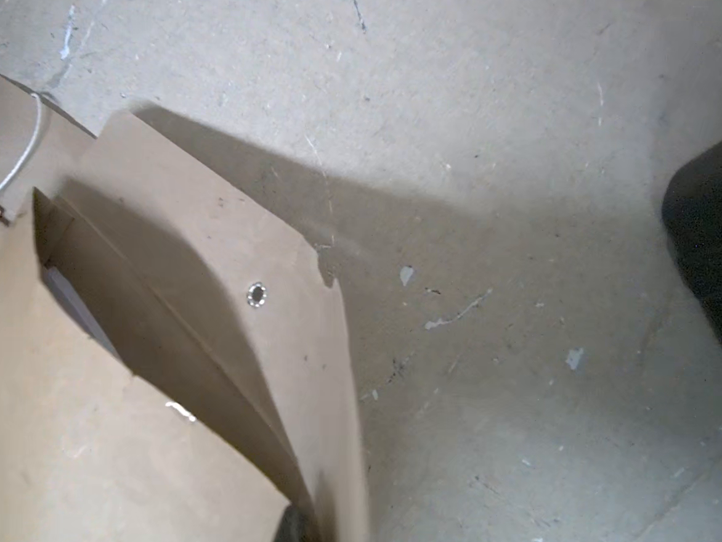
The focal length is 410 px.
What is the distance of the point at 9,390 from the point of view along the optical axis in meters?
0.158

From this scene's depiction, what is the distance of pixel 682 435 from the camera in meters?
0.170

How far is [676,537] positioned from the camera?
164mm

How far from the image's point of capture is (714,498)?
16.6cm

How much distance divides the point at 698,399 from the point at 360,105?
0.173 m

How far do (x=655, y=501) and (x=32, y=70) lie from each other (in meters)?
0.322

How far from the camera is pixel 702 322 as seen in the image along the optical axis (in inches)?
6.92

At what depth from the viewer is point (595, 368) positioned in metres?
0.173

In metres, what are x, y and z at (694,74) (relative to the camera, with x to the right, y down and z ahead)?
(0.136, -0.075, 0.192)

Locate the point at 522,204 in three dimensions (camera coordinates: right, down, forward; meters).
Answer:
(0.066, -0.025, 0.183)

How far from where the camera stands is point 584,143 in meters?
0.187

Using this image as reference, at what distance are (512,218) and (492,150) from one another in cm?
2.9

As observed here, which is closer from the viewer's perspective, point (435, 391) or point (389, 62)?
point (435, 391)

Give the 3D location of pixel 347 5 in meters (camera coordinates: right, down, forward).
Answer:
(-0.008, -0.113, 0.196)

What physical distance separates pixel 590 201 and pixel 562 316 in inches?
1.79

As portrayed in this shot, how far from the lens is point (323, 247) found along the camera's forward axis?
0.179 m

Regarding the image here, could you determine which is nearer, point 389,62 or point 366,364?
point 366,364

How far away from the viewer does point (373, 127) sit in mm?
187

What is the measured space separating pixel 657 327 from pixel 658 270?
2.1 centimetres

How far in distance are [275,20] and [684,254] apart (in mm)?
193
